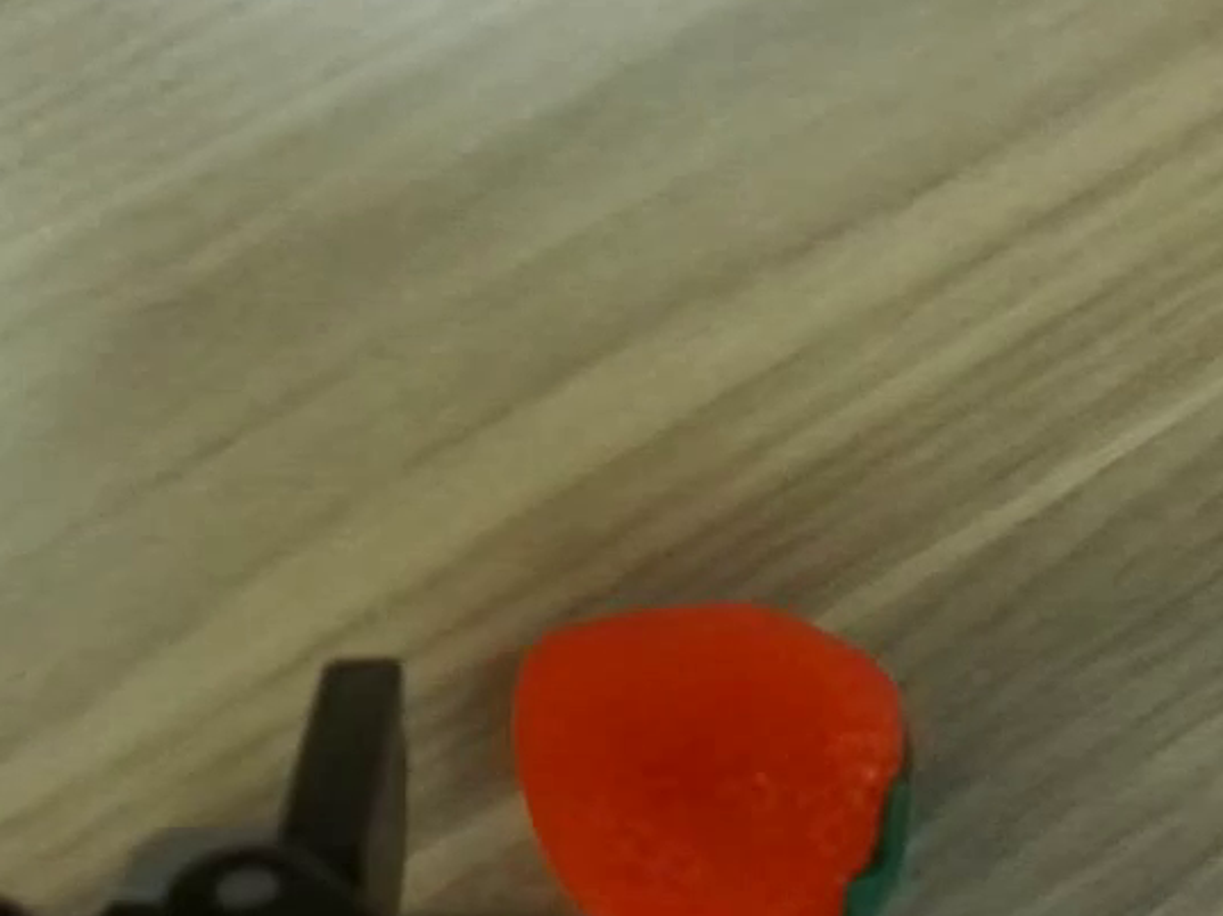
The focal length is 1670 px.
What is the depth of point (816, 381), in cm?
21.2
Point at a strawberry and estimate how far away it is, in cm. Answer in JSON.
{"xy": [704, 791], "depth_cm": 17.9}
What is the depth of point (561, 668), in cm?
19.0
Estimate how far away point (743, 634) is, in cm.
19.0
